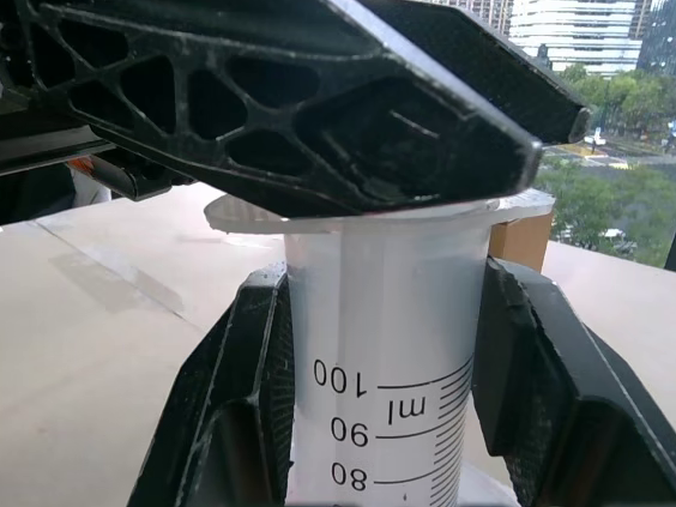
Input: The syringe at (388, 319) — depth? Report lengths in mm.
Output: 77 mm
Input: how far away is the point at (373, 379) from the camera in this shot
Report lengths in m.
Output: 0.081 m
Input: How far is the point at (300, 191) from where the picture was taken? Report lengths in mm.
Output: 68 mm
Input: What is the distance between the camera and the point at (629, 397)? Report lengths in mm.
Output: 62 mm
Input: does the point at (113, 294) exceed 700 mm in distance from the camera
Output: no
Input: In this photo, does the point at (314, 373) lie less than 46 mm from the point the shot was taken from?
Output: no
